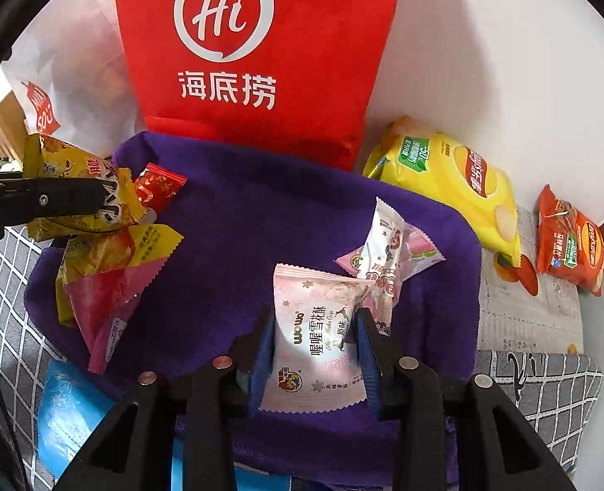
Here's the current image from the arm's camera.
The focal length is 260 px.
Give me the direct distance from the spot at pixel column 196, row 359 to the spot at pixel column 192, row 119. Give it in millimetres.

Roughly 200mm

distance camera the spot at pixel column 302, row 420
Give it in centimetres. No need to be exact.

Roughly 13cm

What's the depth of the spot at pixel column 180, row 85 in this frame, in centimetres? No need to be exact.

Roughly 17cm

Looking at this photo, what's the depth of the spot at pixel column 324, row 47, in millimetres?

Roughly 119mm

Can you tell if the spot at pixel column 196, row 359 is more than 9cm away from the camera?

Yes

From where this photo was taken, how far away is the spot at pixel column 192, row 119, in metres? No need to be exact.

Roughly 0.20m

